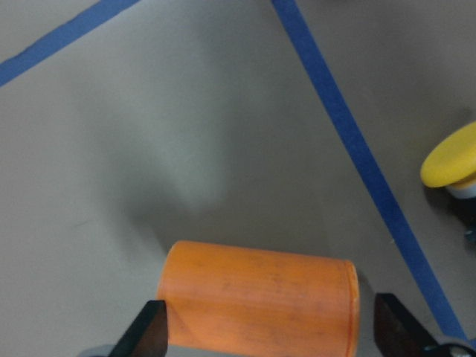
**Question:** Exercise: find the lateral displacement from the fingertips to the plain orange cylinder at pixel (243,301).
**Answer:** Left: 1.1 cm.

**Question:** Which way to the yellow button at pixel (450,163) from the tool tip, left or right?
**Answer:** Right.

